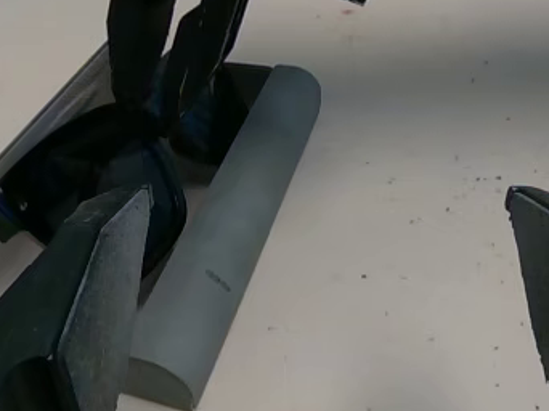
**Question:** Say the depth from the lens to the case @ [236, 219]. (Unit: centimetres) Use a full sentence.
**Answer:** In camera coordinates, the case @ [236, 219] has a depth of 21.8 cm.

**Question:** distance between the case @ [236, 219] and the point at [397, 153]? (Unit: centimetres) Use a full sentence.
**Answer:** The case @ [236, 219] and the point at [397, 153] sit about 8.4 cm from each other.

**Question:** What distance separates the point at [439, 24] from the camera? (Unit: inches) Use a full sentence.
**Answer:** The range from the camera to the point at [439, 24] is 13.1 in.

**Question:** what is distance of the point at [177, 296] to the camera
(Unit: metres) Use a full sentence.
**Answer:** The z-distance from the camera to the point at [177, 296] is 0.194 m.

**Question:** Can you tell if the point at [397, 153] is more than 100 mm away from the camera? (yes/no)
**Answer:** Yes

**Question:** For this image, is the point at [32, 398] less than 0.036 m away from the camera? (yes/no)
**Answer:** No

